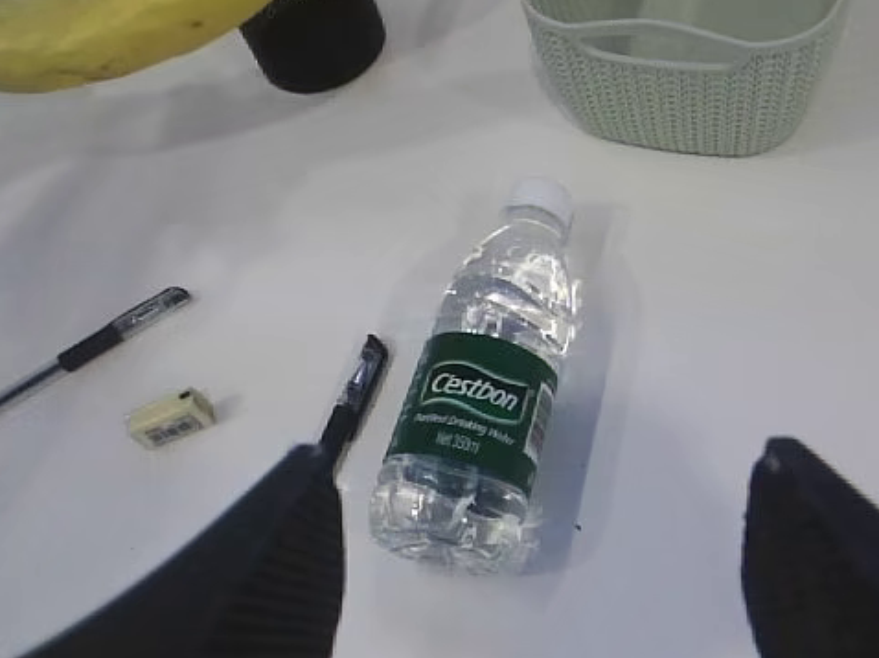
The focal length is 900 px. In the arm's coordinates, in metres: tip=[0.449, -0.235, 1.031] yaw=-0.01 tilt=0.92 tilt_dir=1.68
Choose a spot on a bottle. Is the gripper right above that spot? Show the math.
Bottle: at (482, 399)
Where the gripper would land: (638, 653)
Offset right in the image: about -0.051 m
Offset up in the image: about 0.087 m
Image right, in the arm's axes = (cos(yaw), sin(yaw)) = (cos(-0.01), sin(-0.01)) = (1.000, -0.010)
Image up, in the arm's axes = (-sin(yaw), cos(yaw)) = (0.010, 1.000)
Move = offset right * image right + offset up * image up = -0.051 * (1.000, -0.010) + 0.087 * (0.010, 1.000) = (-0.050, 0.088) m
New position = tip + move = (0.449, -0.235) + (-0.050, 0.088) = (0.399, -0.147) m
Length of the move = sqrt((-0.050)^2 + 0.088^2) = 0.101 m
Lined up (within 0.02 m)? 0.101 >= 0.02, so no
